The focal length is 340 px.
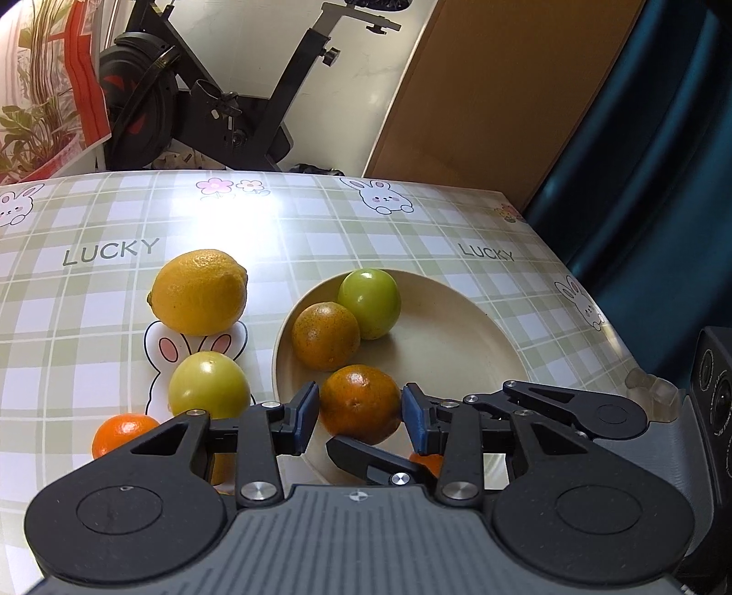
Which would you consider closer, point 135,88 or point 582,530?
point 582,530

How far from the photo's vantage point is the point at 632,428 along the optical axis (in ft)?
0.382

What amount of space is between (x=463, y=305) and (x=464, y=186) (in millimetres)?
398

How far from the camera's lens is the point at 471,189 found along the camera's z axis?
540 mm

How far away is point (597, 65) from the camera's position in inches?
13.90

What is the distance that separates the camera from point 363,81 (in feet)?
3.092

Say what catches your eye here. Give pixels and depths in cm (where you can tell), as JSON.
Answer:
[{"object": "lemon", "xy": [197, 291], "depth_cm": 17.8}, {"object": "green fruit", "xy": [369, 303], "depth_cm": 22.4}, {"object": "small orange", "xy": [121, 433], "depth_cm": 12.7}, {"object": "green checked cloth", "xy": [320, 228], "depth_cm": 32.4}, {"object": "dark curtain", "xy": [663, 160]}, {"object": "beige plate", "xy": [462, 352], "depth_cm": 26.7}]

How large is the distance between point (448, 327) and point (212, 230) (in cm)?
22.0

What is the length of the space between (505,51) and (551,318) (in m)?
0.417

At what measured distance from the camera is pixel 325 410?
0.146m

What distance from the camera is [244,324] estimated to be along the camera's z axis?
23.0 centimetres

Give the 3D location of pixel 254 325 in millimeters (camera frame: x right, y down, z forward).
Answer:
(-74, 11, 233)

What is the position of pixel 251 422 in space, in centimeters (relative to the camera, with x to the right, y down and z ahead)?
(-3.1, 3.3, 9.2)

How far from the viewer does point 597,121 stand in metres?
0.411

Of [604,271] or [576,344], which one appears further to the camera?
[604,271]

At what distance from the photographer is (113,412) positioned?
158 millimetres

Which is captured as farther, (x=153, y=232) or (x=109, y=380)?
(x=153, y=232)

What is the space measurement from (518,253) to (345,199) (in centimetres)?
24.2
